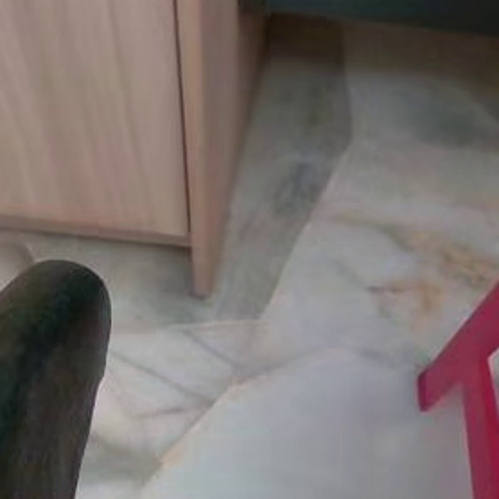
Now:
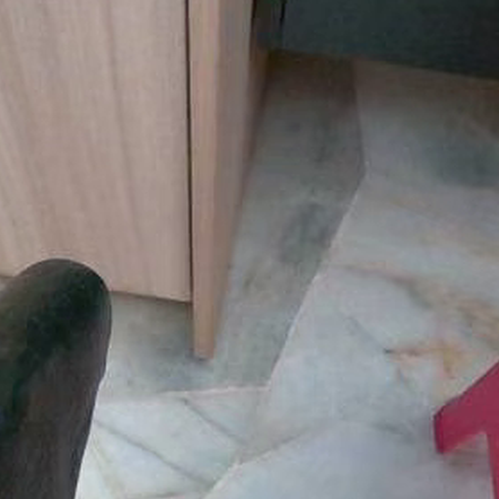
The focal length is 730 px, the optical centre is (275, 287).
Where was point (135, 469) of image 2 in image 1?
[143, 390]
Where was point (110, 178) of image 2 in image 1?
[115, 120]
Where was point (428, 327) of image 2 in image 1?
[409, 268]
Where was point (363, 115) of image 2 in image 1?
[352, 85]
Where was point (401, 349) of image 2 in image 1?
[384, 287]
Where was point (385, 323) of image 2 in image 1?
[369, 266]
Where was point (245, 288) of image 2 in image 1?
[241, 236]
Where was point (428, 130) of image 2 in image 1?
[412, 96]
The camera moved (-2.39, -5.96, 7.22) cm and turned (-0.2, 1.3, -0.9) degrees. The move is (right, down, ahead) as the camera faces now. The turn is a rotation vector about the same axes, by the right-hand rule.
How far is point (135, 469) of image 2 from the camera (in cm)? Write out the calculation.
Same point in image 1: (143, 390)
Lens distortion: small
With the camera's turn undone = (143, 390) rotated by (0.2, -1.3, 0.9) degrees = (124, 386)
Disparity in y = 386 - 469 = -83 px
Pixels from centre = 386 - 287 = 99 px
Depth = (focal length × move down - pixels from centre × move ahead) / disparity = (730 × (-5.96) - 99 × 7.22) / (-83) = (-4350.8 - 714.78) / (-83) = -5065.58 / (-83) = 61.0 cm
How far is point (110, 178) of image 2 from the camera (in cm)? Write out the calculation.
Same point in image 1: (115, 120)
Lens distortion: small
With the camera's turn undone = (115, 120) rotated by (0.2, -1.3, 0.9) degrees = (100, 114)
Disparity in y = 114 - 178 = -64 px
Pixels from centre = 114 - 287 = -173 px
Depth = (focal length × move down - pixels from centre × move ahead) / disparity = (730 × (-5.96) - (-173) × 7.22) / (-64) = (-4350.8 - (-1249.06)) / (-64) = -3101.74 / (-64) = 48.5 cm
